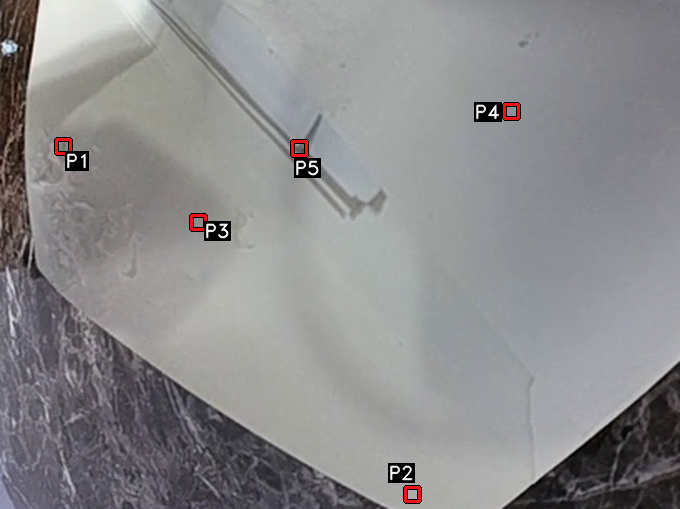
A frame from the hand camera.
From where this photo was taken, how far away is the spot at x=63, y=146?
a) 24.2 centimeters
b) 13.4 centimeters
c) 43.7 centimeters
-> b
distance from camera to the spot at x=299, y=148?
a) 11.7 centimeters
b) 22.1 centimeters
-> a
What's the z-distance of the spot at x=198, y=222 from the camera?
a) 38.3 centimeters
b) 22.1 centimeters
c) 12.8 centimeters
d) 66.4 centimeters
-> c
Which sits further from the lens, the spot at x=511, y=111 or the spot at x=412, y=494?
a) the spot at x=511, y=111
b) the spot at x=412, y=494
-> b
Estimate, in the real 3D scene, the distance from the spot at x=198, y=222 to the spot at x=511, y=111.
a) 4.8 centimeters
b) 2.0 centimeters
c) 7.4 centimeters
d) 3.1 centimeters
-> c
